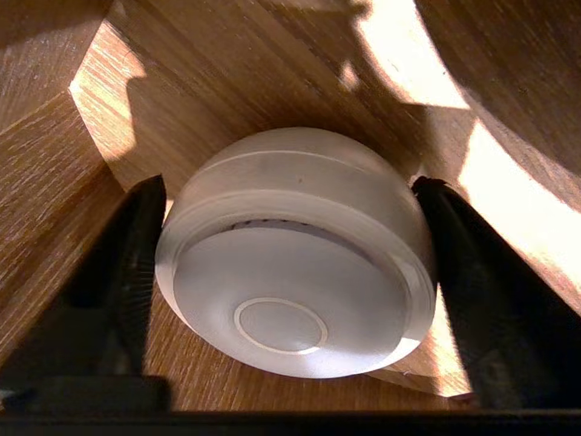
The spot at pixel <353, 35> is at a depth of 10 cm.
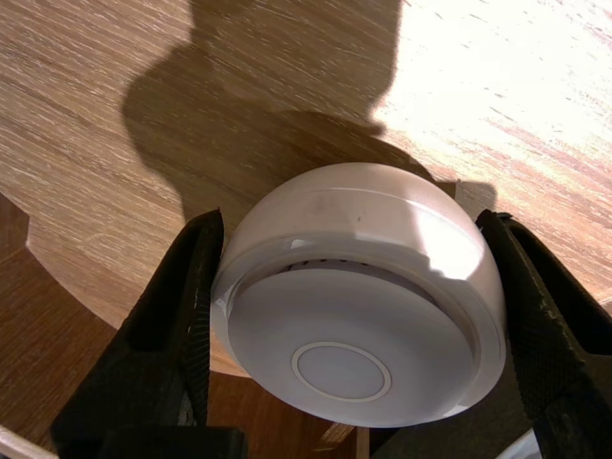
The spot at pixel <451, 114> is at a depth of 12 cm.
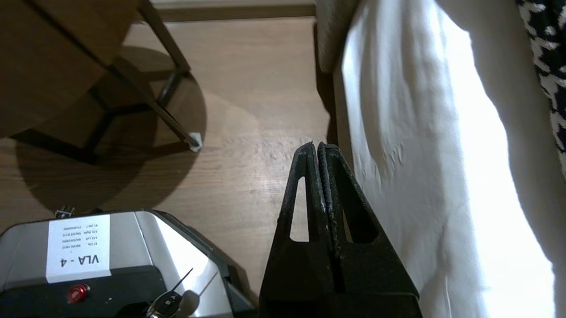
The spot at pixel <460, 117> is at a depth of 22 cm.
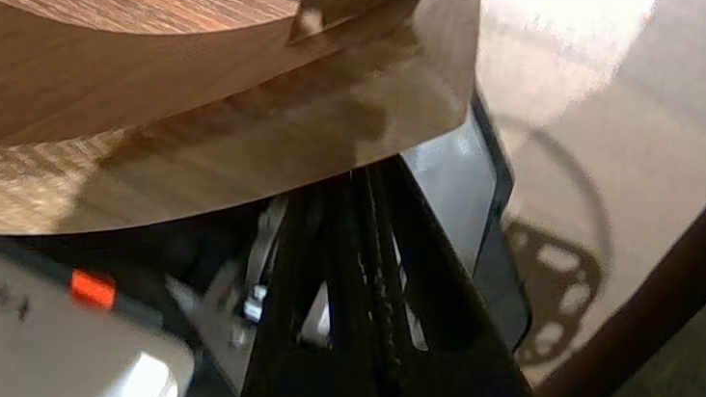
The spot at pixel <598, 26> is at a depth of 67 cm.
